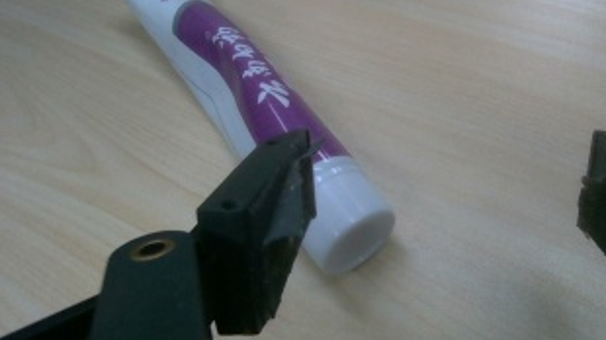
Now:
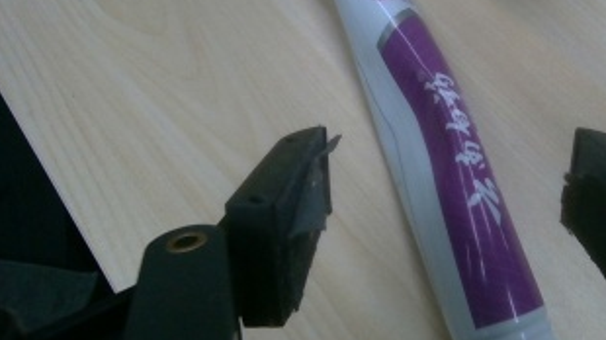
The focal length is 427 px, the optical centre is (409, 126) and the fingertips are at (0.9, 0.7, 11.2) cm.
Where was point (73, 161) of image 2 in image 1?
out of view
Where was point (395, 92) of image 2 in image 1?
[198, 61]
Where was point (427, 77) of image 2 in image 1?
[212, 32]
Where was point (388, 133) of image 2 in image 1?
[207, 101]
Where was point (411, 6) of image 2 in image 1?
out of view
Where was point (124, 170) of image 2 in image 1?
out of view
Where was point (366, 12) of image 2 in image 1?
[158, 12]
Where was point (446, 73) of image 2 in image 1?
[229, 26]
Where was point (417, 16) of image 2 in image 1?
[205, 2]
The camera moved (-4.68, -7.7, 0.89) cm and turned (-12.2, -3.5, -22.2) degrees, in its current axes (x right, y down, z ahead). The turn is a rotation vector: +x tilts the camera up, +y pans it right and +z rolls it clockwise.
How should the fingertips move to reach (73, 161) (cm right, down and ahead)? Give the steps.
Same point in image 1: out of view, so can't triangulate
Estimated depth ~ 15.9 cm
Right of the camera ~ -12.7 cm
Down from the camera ~ 1.3 cm
Offset = (right, down, depth) - fingertips = (-12.7, 1.3, 15.9) - (0.9, 0.7, 11.2) = (-13.6, 0.6, 4.7) cm
Would closing now pinch that exact spot? no
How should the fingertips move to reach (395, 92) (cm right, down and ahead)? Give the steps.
Same point in image 1: (198, 61)
Lens distortion: small
Corrected for the turn = (198, 61) rotated by (12.2, 3.5, 22.2) degrees = (274, -107)
Shift in y = -107 - 92 = -199 px
Pixels from centre = -107 - 126 = -233 px
Depth = (focal length * move down - pixels from centre * move ahead) / shift = (427 * (-7.7) - (-233) * 0.89) / (-199) = (-3287.9 - (-207.37)) / (-199) = -3080.53 / (-199) = 15.5 cm
Right of the camera = (x - centre x) * depth / focal length = (395 - 409) * 15.5 / 427 = -0.5 cm
Down from the camera = (y - centre y) * depth / focal length = (92 - 126) * 15.5 / 427 = -1.2 cm
Offset = (right, down, depth) - fingertips = (-0.5, -1.2, 15.5) - (0.9, 0.7, 11.2) = (-1.4, -1.9, 4.3) cm
Would closing now pinch that exact spot? no
